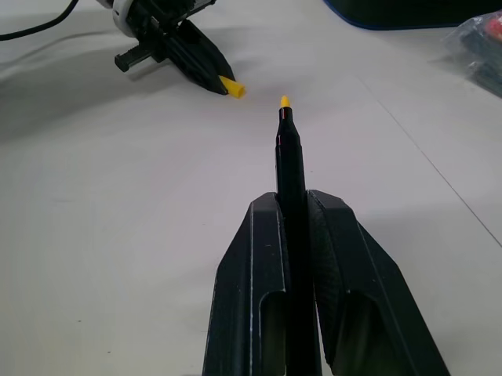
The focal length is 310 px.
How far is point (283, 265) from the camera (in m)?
0.062
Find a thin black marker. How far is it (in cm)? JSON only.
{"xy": [289, 150], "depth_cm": 9.9}
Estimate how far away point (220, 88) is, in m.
0.293
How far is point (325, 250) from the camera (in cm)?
6.8
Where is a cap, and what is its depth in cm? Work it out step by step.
Pixel: (233, 87)
Edges: (222, 82), (244, 93)
Size in pixels = √((244 - 222)² + (93 - 82)²) = 25 px
Real size ≈ 2.3 cm
Depth = focal length × real size / size in pixels = 310 × 2.3 / 25 = 28.5 cm
